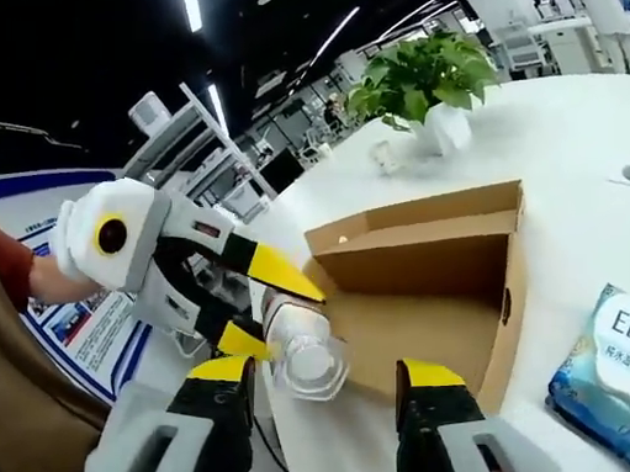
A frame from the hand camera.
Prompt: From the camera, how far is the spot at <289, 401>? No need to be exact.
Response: 31 centimeters

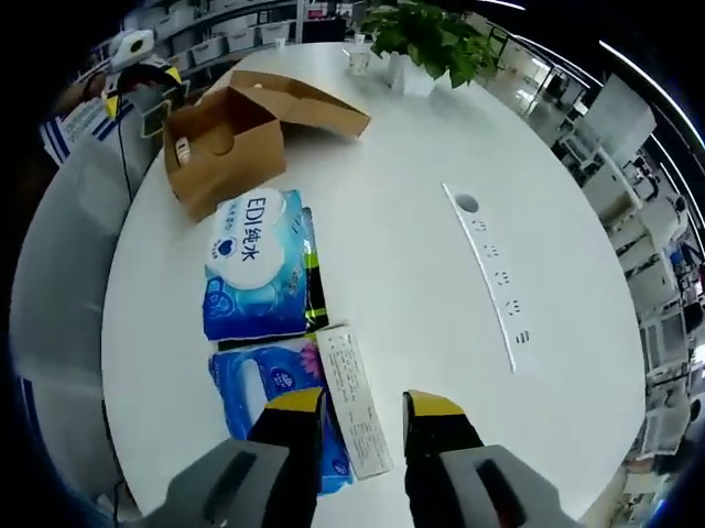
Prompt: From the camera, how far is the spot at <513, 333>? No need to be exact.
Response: 25 centimeters

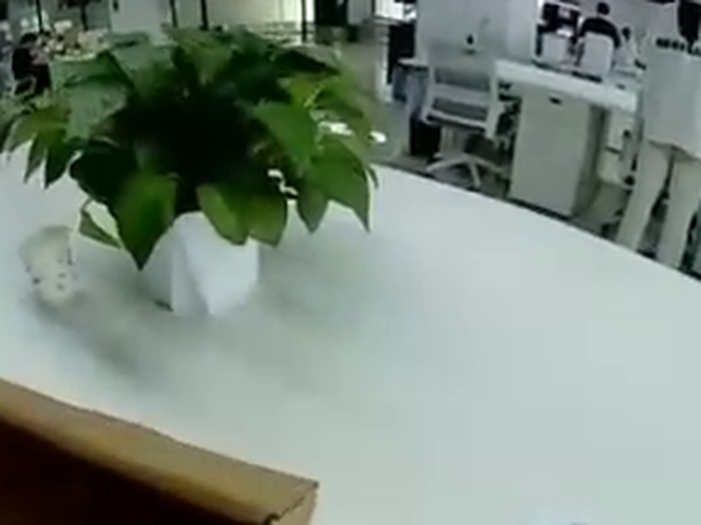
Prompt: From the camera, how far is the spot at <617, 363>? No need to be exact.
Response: 51 centimeters

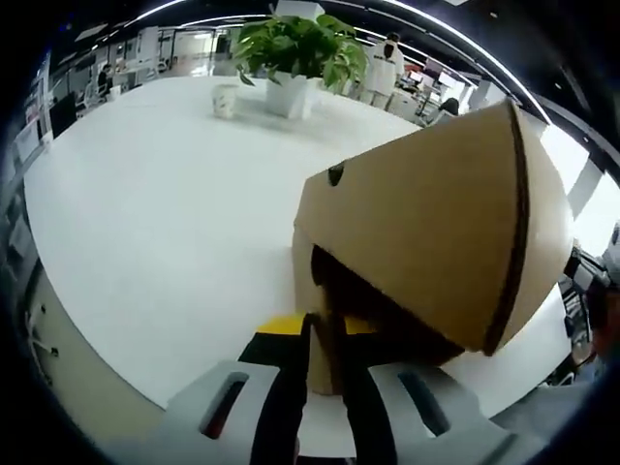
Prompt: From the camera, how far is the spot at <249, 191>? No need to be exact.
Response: 27 centimeters

